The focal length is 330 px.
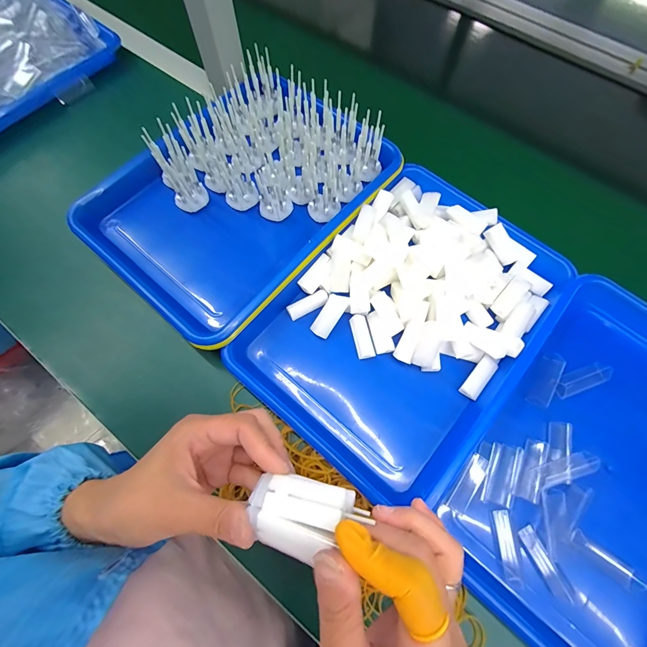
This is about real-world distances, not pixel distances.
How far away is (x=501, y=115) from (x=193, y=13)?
1.421m

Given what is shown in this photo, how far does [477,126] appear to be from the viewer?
141.6 cm

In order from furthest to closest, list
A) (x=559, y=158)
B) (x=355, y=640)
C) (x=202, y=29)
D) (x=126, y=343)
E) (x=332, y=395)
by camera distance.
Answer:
1. (x=559, y=158)
2. (x=126, y=343)
3. (x=202, y=29)
4. (x=332, y=395)
5. (x=355, y=640)

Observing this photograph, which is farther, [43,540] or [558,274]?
[558,274]

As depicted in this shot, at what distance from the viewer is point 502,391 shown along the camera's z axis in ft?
1.039

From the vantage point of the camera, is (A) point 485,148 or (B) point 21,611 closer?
(B) point 21,611

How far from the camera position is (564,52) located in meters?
1.222

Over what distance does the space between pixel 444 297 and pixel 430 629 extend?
265 millimetres

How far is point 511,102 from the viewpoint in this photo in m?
1.334

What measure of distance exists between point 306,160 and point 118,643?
451 mm

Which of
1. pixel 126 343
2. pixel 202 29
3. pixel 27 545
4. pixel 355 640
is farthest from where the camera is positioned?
pixel 126 343

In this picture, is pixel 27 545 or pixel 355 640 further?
pixel 27 545

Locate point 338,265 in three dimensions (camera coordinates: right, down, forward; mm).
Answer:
(17, -63, 361)

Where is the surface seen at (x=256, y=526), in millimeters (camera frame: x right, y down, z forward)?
(-38, 115, 188)

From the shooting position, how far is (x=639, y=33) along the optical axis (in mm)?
1183

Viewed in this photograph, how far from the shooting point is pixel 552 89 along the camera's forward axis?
4.220 ft

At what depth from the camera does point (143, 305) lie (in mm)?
938

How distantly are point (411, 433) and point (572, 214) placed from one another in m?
1.723

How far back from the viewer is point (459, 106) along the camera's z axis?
135.9 cm

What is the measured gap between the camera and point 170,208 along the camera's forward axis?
0.412 meters

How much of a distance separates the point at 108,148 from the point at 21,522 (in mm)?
572

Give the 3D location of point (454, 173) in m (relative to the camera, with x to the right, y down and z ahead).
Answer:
(0.612, -0.699, 1.556)

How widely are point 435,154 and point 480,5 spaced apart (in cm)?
54.6
